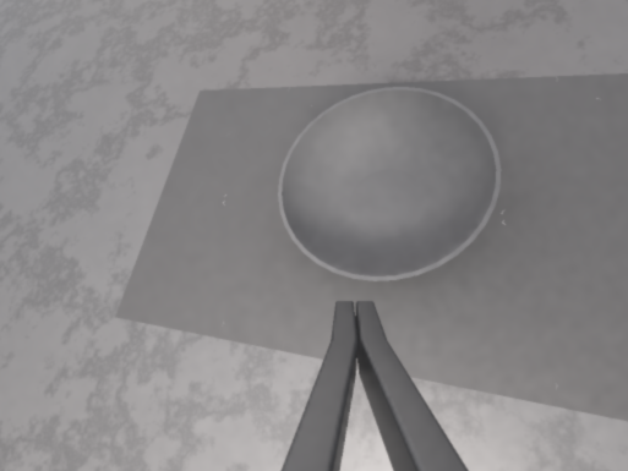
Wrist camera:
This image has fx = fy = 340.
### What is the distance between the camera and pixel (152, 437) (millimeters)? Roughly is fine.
I'd say 270 mm.

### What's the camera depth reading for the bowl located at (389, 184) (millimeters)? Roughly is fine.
It's roughly 288 mm from the lens.

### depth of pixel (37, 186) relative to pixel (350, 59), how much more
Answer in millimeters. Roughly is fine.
Around 71 mm deeper.

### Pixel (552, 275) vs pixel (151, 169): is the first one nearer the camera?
yes

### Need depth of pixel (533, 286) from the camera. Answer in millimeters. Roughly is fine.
227 mm, roughly.

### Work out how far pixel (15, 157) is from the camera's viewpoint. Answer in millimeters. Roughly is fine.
469 mm.

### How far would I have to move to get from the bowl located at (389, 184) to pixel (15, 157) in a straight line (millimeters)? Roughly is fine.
~488 mm

